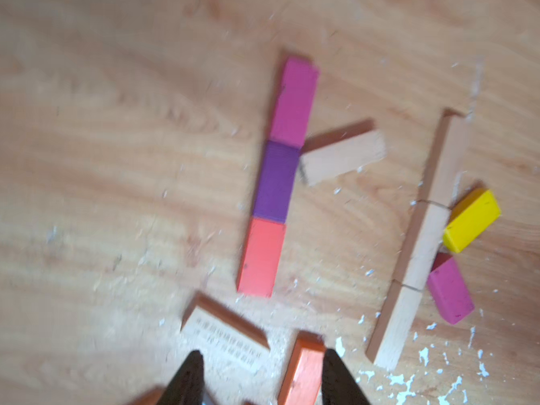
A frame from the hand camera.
(1) Choose one: which is farther from the gripper's fingertips, the red block near x=262, y=257 or the magenta block near x=449, y=290?
1) the magenta block
2) the red block
Solution: 1)
(2) Alignment check: must the plain block near x=342, y=157 move left or right in the picture to be in line with the fixed gripper?
1) right
2) left
Solution: 2)
(3) To put the plain block near x=342, y=157 at the red block near x=262, y=257, which way in the frame must it move? Choose up or down.
1) down
2) up
Solution: 1)
